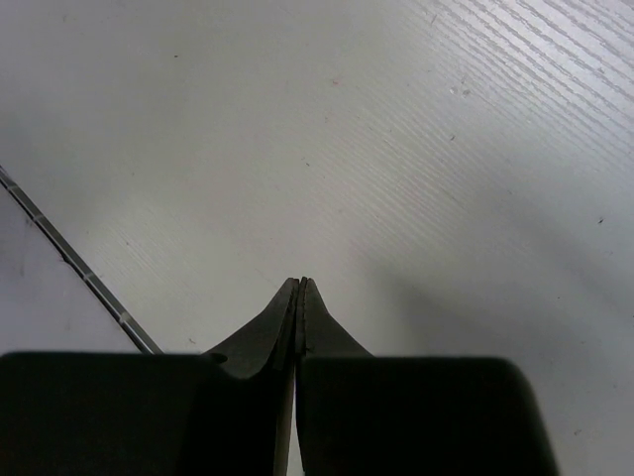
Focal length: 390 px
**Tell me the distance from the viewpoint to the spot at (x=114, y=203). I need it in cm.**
The spot at (x=114, y=203) sits about 35.9 cm away.

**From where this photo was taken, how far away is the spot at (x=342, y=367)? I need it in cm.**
3.3 cm, roughly.

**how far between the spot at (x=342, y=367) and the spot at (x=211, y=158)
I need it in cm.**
Best guess: 28.0 cm.

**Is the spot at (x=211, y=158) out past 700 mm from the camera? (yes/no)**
no

